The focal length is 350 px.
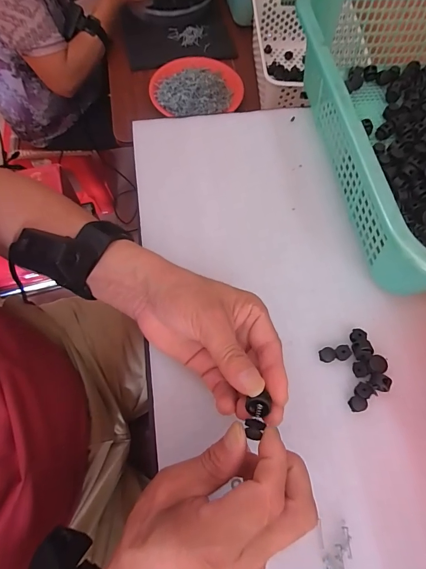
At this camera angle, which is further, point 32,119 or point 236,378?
point 32,119

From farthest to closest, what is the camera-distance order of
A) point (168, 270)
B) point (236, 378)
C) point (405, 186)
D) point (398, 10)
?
point (398, 10)
point (405, 186)
point (168, 270)
point (236, 378)

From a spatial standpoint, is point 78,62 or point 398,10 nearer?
point 398,10

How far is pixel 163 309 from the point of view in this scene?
26.3cm

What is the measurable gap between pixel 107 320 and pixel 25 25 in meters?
0.624

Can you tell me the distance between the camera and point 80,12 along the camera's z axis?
0.758 meters

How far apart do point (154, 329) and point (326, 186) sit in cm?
25.3

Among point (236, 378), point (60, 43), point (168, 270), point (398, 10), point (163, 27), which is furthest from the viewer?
point (163, 27)

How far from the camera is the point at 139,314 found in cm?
28.5

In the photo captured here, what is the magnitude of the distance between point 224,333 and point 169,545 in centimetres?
12.3

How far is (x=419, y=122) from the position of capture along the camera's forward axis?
0.418 meters

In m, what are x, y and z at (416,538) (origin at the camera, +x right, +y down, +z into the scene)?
(0.156, 0.195, 0.266)

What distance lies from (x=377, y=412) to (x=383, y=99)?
1.268ft

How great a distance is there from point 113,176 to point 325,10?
2.744ft

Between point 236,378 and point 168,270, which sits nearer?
point 236,378

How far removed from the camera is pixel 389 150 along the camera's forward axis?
1.304 feet

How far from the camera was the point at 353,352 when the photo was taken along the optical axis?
31.0 cm

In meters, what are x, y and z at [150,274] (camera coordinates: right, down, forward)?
(-0.050, -0.008, 0.277)

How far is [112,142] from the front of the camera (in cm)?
100.2

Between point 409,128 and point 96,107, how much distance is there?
32.04 inches

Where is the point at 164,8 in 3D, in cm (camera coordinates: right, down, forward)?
(-11.2, -63.5, 79.9)

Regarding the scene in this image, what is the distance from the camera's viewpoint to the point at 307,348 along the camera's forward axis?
321 millimetres

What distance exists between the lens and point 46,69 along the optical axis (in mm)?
734
